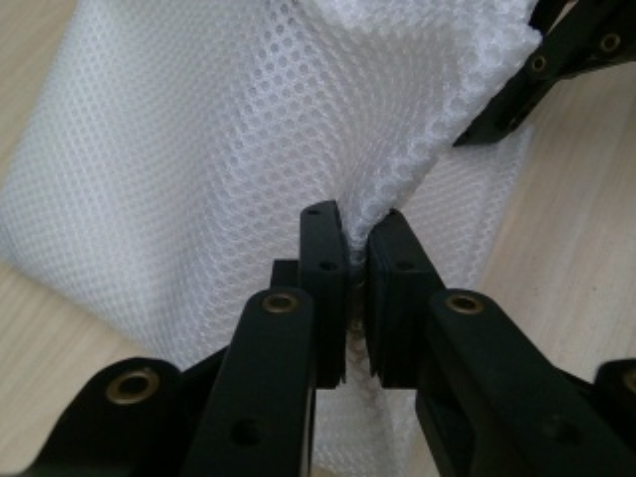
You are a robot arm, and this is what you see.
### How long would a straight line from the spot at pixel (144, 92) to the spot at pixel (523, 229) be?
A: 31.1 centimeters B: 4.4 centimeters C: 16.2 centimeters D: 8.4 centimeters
C

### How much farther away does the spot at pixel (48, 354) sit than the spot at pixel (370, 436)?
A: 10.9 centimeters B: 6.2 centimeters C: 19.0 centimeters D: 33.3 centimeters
B

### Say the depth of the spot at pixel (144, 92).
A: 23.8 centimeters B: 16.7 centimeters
B

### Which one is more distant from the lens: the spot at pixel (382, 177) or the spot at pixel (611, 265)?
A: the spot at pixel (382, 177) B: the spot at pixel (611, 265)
B

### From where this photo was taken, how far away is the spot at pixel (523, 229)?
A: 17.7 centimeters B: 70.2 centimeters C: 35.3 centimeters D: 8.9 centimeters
A

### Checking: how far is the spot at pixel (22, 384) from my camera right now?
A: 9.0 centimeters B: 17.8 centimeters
B

